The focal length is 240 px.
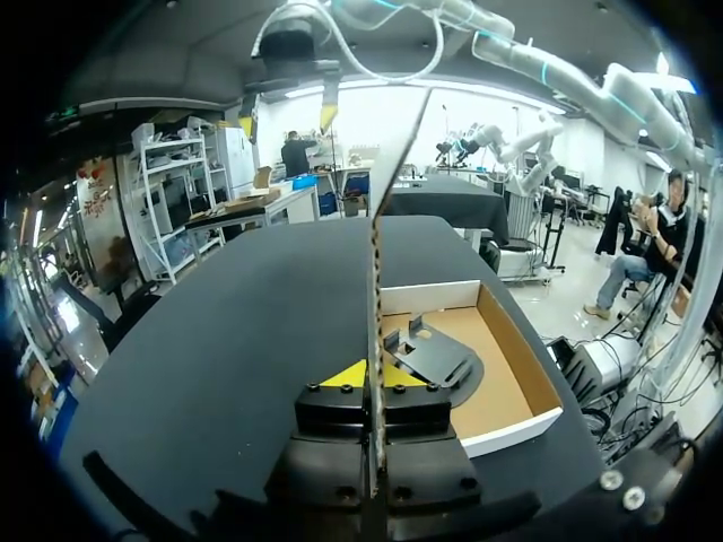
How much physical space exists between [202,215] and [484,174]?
3.774 m

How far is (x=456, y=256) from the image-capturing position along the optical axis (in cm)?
45.3

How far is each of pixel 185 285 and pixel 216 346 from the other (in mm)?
287

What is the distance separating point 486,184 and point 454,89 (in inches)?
79.34

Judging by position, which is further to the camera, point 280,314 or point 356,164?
point 356,164

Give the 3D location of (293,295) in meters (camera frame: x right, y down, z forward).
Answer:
(-0.128, 0.026, 0.371)

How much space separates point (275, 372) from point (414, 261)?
31.3cm

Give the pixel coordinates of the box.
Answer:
[514, 425]

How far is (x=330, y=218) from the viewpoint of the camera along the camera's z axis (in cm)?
371.4

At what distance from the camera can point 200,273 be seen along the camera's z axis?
479mm

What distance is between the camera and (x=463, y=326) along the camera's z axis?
0.907 ft

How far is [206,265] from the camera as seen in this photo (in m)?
0.522

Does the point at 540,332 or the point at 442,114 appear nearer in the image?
the point at 540,332

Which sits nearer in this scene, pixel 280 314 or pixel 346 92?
pixel 280 314

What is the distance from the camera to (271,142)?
12.820 feet

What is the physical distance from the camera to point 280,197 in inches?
59.42

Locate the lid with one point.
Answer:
(377, 226)

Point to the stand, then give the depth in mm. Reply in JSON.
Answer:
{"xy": [432, 356], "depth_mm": 225}

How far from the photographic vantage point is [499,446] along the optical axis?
5.28 inches

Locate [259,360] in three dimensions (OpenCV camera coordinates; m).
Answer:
(-0.134, 0.097, 0.249)
